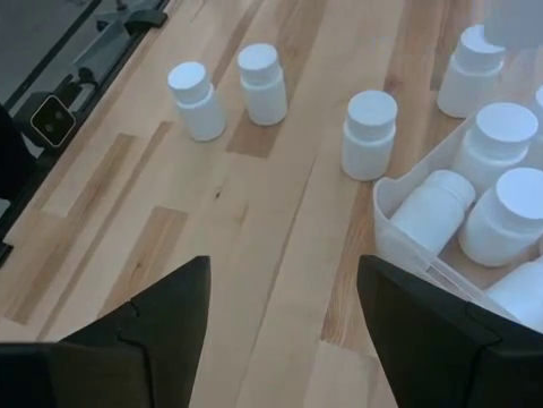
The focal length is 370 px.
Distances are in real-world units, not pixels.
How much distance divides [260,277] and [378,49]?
286 mm

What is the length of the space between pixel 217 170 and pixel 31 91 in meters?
2.04

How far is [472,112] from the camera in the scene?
0.34 m

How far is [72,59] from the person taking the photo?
1971 millimetres

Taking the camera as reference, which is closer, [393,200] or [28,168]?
[393,200]

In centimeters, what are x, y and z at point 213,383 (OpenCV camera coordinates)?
(-4.2, 12.8, 25.8)

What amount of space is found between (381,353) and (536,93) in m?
0.25

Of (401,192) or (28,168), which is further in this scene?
(28,168)

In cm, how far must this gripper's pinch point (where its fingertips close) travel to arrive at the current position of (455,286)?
15.4

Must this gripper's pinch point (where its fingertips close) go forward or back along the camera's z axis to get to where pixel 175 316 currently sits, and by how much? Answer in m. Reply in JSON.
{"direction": "back", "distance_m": 0.038}

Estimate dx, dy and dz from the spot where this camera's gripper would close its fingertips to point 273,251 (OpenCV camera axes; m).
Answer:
(-0.003, 0.020, 0.195)

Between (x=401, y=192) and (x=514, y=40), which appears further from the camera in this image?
(x=401, y=192)

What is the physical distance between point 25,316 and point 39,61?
223.6 cm

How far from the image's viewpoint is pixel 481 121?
0.830ft

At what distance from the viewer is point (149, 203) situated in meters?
0.35

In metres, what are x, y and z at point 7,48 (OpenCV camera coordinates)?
(-1.623, -0.955, 2.148)

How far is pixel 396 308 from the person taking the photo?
0.276 feet

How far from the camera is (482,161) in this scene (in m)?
0.26

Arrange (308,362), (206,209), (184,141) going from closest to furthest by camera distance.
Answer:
1. (308,362)
2. (206,209)
3. (184,141)

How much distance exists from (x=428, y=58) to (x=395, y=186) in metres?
0.20

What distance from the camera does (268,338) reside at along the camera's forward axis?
270 millimetres

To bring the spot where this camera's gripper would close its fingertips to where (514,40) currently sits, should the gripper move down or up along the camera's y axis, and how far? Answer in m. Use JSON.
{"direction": "up", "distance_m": 0.111}

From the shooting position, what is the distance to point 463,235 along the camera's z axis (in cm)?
27.0

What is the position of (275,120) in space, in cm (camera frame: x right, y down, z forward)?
(0.3, -8.3, 37.1)

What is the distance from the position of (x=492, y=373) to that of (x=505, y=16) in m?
0.22

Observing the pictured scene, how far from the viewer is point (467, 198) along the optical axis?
0.27m

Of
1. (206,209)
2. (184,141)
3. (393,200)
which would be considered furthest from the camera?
(184,141)
